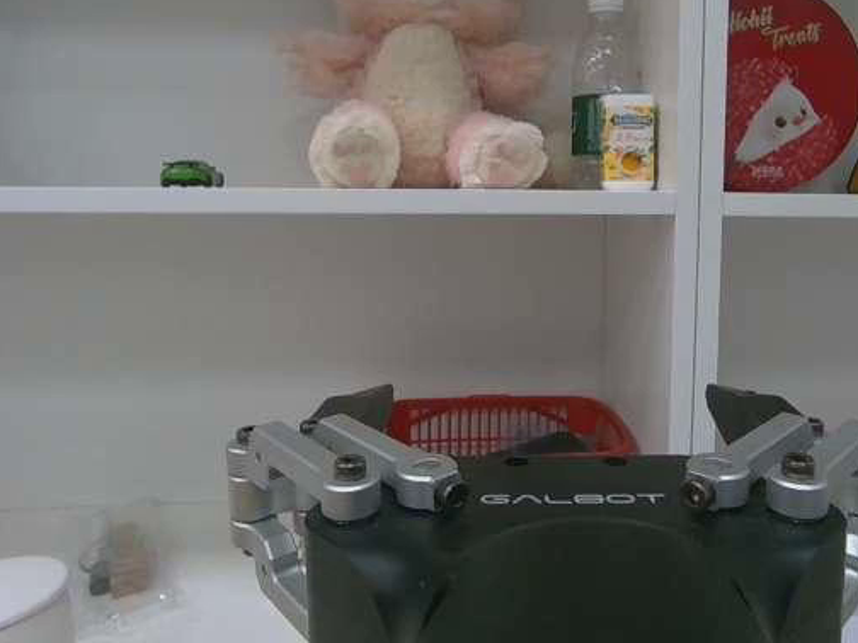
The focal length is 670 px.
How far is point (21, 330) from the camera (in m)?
0.700
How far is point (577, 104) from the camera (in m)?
0.605
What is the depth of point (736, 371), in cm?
78.4
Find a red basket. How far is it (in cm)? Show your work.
Pixel: (470, 426)
Edge pixels: (513, 396), (514, 444)
Size in the image = √((514 - 513)² + (444 - 396)²) = 48 px
Real size ≈ 5.3 cm
Depth = focal length · real size / size in the image = 670 · 5.3 / 48 = 74.0 cm
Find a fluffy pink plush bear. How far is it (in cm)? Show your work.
Pixel: (429, 72)
Edge pixels: (286, 53), (545, 53)
Size in the image = 545 - 286 = 259 px
Real size ≈ 23.6 cm
Depth = focal length · real size / size in the image = 670 · 23.6 / 259 = 61.1 cm
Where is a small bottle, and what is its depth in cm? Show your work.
Pixel: (603, 63)
Edge pixels: (572, 89), (625, 90)
Size in the image = √((625 - 572)² + (90 - 89)²) = 53 px
Real size ≈ 4.7 cm
Depth = focal length · real size / size in the image = 670 · 4.7 / 53 = 59.4 cm
